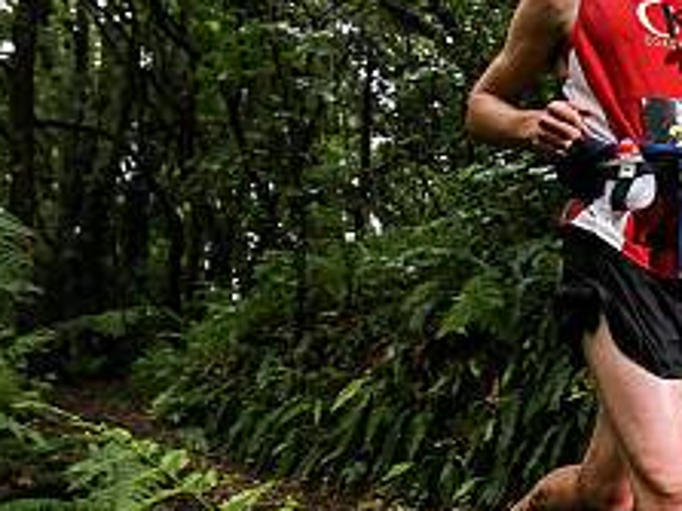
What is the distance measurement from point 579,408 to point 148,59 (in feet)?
37.6

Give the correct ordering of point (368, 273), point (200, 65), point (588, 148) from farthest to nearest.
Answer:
point (200, 65)
point (368, 273)
point (588, 148)

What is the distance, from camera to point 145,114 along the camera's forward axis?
46.2 feet

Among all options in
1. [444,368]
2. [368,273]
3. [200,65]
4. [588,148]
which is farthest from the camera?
[200,65]

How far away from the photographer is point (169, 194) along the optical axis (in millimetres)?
12931

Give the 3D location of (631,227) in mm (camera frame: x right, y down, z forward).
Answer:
(725, -74, 2422)

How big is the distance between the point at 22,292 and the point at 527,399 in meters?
2.40

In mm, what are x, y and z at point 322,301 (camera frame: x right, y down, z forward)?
(-106, 369, 8010)

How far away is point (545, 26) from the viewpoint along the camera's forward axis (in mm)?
2588

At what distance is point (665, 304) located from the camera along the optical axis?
7.95ft

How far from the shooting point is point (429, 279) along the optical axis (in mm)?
6584

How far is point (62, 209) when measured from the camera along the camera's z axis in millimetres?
13648

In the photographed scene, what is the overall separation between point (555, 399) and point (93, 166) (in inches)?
408

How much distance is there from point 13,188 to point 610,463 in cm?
1130

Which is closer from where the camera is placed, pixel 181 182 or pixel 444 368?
pixel 444 368

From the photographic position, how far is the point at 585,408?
14.8ft

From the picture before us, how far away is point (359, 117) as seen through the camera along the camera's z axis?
8.39 meters

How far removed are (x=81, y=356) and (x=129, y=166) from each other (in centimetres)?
332

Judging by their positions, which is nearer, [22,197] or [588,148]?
[588,148]

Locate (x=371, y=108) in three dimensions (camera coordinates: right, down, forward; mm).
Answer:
(284, -1137, 8096)

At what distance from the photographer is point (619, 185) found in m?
2.38

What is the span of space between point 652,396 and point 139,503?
1.27 meters
